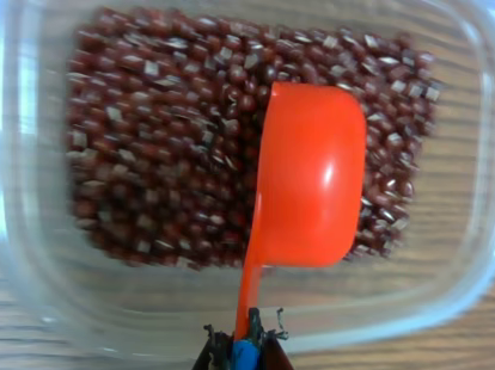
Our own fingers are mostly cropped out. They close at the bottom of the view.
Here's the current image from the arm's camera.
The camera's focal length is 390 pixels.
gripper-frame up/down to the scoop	up: 2 in
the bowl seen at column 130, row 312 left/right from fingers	left: 2 in
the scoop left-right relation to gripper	right
